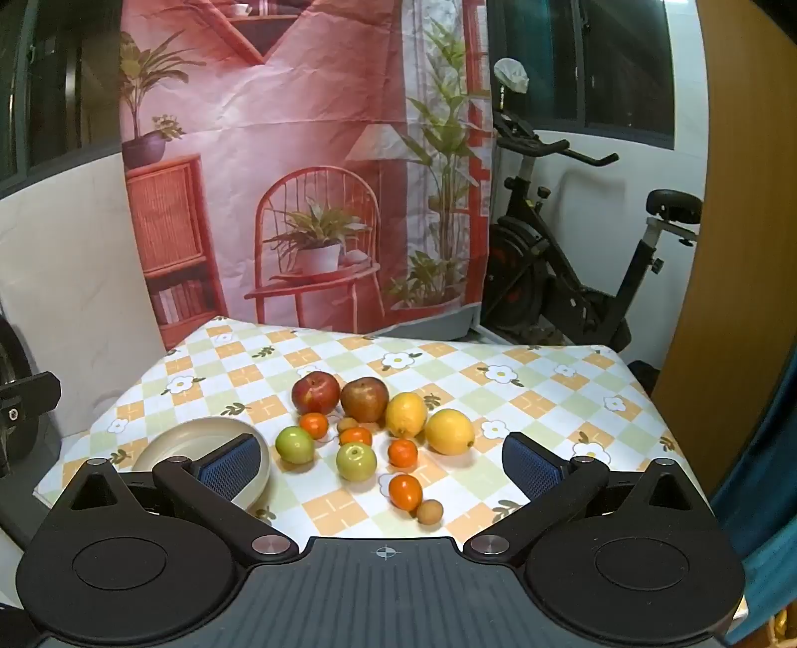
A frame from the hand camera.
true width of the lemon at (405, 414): 52 millimeters
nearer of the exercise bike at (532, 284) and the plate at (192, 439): the plate
